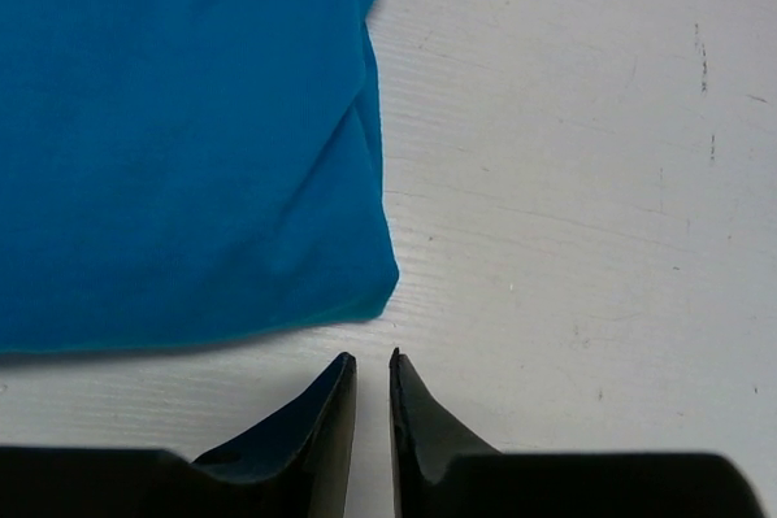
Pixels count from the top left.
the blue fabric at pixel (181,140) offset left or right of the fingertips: Left: 2.3 inches
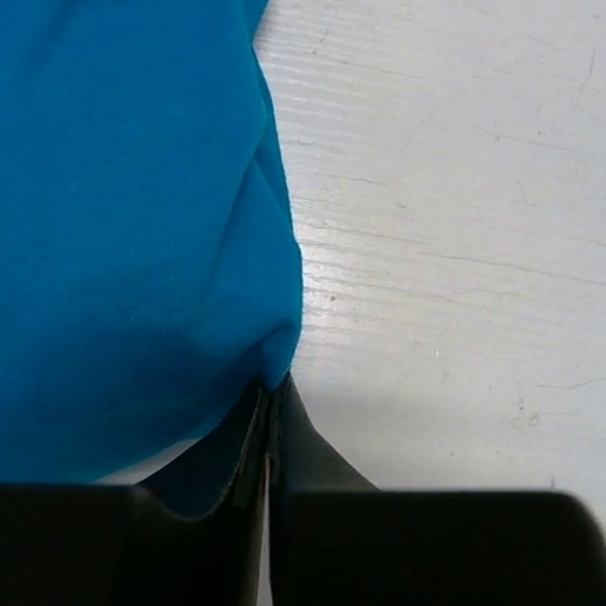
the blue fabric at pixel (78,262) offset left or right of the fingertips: Left: 2.1 inches
